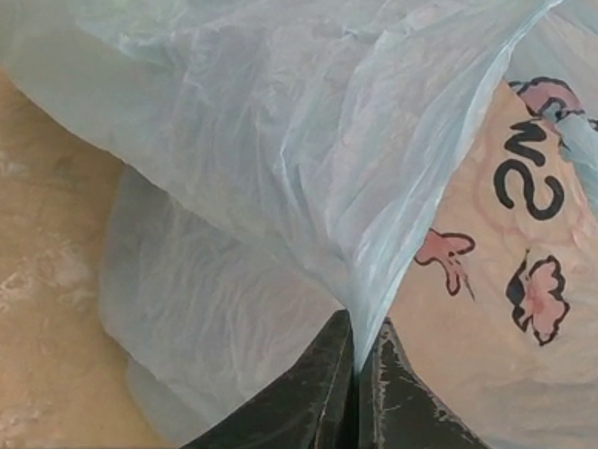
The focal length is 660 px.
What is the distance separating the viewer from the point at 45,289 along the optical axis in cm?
35.6

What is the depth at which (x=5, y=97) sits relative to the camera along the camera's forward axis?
368 mm

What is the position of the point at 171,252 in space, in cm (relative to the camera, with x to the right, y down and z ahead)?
(-5.9, 1.3, 32.8)

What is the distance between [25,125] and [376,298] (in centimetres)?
29.2

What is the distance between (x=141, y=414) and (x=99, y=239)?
9.4 centimetres

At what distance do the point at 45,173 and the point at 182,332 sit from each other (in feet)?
0.397

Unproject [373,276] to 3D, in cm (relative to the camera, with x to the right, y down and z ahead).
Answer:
(1.5, 1.0, 13.2)

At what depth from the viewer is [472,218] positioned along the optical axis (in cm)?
26.5

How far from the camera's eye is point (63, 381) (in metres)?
0.350

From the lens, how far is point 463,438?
0.258 ft

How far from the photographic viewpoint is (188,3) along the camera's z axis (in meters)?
0.203

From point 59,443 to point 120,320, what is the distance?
2.58 inches

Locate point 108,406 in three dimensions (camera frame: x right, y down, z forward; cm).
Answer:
(-9.5, 9.2, 35.5)

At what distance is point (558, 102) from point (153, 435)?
0.859ft

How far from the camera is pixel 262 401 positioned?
0.094 meters

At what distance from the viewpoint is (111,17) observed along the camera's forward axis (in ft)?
0.697

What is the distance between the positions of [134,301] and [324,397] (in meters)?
0.259

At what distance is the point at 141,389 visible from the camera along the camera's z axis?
35.7 cm

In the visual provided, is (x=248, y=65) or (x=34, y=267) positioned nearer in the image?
(x=248, y=65)
